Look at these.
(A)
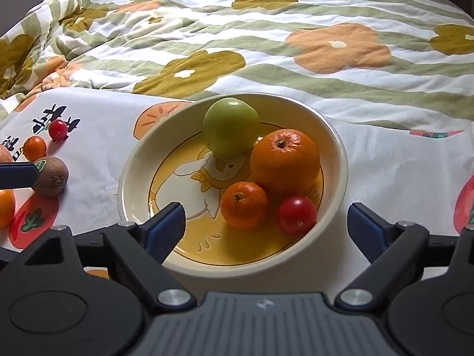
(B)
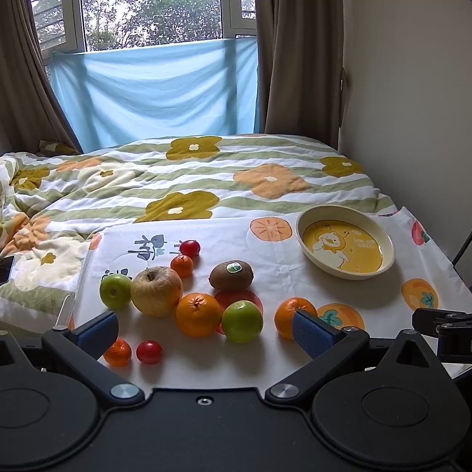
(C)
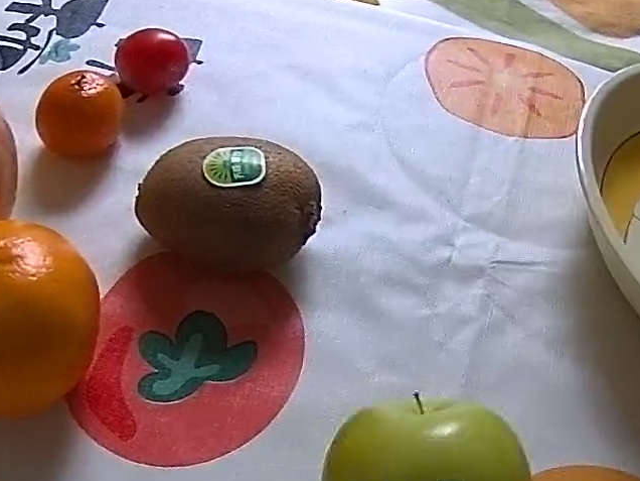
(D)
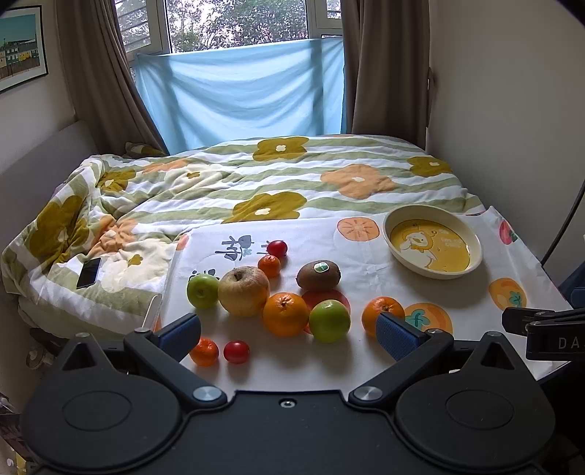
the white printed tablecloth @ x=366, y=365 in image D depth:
310 mm
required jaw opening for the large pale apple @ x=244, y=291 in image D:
69 mm
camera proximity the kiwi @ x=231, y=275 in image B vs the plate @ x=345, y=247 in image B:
The kiwi
